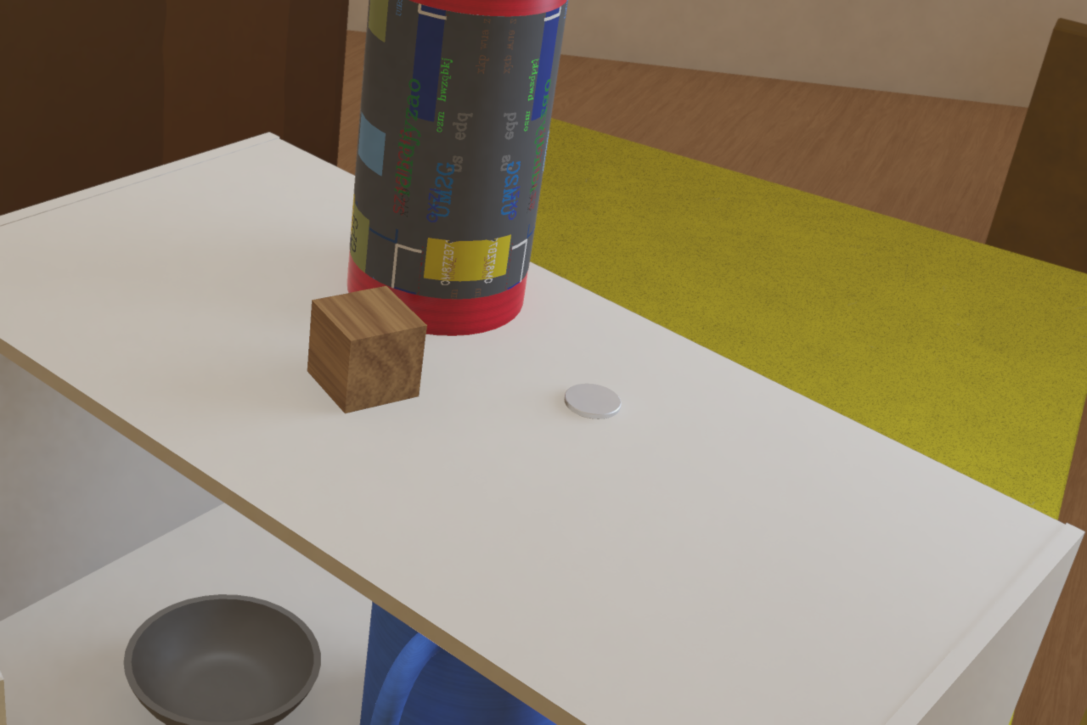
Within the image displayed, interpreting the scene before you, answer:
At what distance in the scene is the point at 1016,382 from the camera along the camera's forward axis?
4.413 ft

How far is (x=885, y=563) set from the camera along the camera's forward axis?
0.464 meters

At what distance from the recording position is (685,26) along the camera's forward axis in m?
3.883

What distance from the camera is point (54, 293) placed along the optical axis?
20.95 inches

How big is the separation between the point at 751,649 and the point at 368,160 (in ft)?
0.700

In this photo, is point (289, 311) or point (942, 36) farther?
point (942, 36)

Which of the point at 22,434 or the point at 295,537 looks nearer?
the point at 295,537

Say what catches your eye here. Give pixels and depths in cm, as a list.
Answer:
- coin [592,401]: 51.6 cm

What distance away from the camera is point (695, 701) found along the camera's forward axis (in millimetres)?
402

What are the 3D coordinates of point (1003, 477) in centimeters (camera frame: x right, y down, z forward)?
(36.0, 9.0, 121.2)

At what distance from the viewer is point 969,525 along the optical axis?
0.487 meters

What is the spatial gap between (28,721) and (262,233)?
8.43 inches

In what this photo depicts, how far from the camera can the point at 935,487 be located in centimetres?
50.3

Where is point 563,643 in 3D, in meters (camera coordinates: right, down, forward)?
(0.005, 0.075, 0.414)

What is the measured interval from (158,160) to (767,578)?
3.833ft

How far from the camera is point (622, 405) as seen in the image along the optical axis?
0.520 metres

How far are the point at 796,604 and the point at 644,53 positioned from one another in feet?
11.746

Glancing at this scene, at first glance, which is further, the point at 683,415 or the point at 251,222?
the point at 251,222
